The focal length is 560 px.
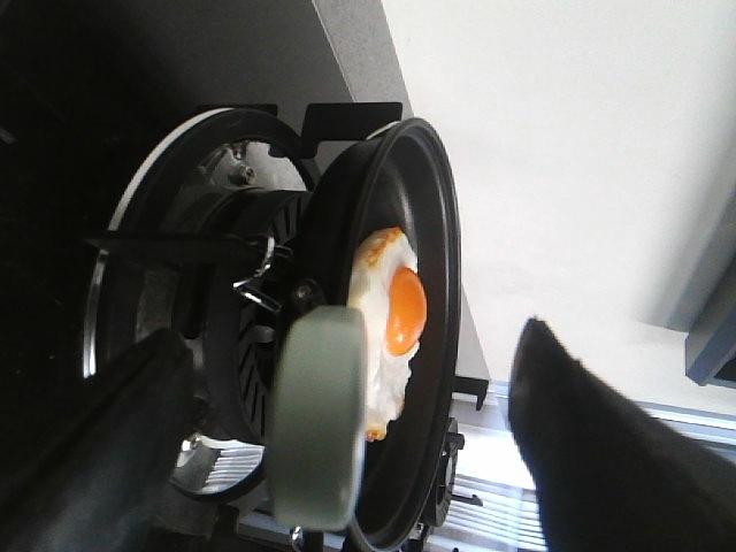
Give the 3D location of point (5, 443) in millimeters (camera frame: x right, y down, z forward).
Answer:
(-45, 24, 70)

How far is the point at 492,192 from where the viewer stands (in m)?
0.609

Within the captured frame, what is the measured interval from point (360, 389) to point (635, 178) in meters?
0.500

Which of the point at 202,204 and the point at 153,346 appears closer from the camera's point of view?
the point at 153,346

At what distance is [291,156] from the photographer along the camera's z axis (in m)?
0.276

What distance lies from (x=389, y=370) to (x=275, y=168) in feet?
0.356

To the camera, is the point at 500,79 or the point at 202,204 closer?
the point at 202,204

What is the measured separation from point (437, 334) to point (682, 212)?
14.96 inches

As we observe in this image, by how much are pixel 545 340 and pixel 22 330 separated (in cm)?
14.4

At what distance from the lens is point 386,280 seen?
0.237 metres

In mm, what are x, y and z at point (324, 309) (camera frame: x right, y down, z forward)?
(-10, 13, 128)

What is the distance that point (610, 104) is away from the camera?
45.6cm

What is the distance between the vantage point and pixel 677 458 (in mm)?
71

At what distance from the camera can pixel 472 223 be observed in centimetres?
67.8

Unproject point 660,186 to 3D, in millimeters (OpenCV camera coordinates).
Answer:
(273, -59, 531)

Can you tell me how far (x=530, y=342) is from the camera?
0.349 feet

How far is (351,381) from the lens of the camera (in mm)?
105

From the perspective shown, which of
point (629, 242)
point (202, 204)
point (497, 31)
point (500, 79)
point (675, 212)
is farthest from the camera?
point (629, 242)

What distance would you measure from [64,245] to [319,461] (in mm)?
118

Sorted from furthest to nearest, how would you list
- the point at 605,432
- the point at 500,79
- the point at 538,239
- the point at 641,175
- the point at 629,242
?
the point at 538,239, the point at 629,242, the point at 641,175, the point at 500,79, the point at 605,432

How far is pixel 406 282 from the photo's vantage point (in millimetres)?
255

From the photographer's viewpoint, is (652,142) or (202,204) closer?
(202,204)

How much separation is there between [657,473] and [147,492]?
0.237ft
